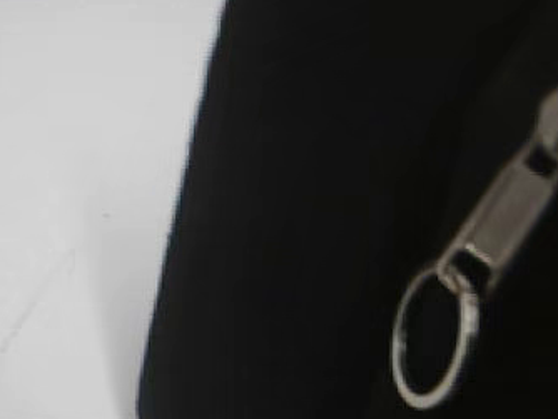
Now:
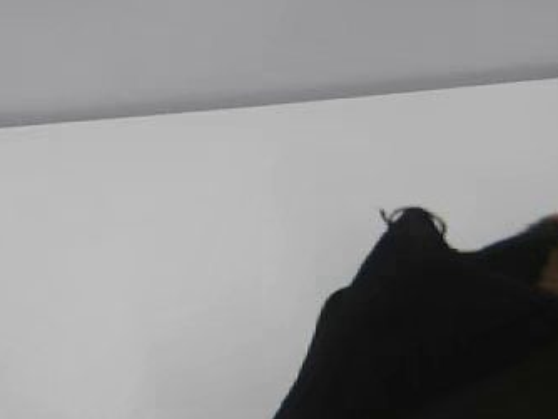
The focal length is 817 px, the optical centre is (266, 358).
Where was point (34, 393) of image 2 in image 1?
out of view
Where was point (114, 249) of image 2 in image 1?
out of view
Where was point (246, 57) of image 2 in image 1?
out of view
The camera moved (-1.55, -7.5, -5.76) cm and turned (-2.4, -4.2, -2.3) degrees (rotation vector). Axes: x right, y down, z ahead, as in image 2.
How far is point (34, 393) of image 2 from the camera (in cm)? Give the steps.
Same point in image 1: out of view, so can't triangulate
Estimated depth ≈ 34.3 cm
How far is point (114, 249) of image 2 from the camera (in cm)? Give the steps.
Same point in image 1: out of view, so can't triangulate
Estimated depth ≈ 40.5 cm
